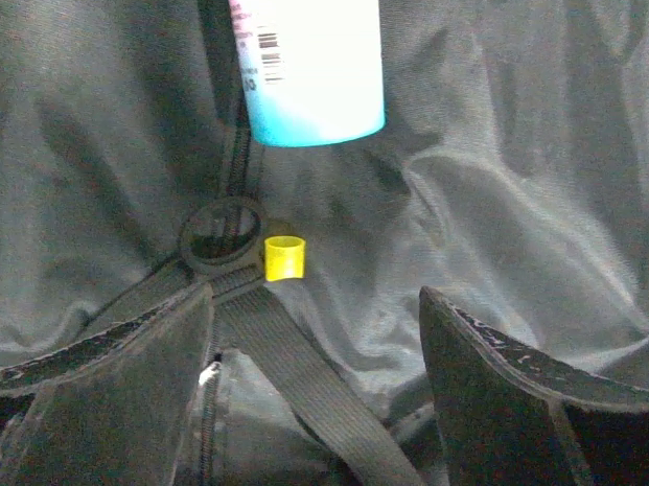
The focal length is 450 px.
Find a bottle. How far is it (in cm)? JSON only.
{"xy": [305, 25], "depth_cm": 12.5}
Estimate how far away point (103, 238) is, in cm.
15.6
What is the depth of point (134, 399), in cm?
9.0
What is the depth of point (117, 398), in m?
0.083
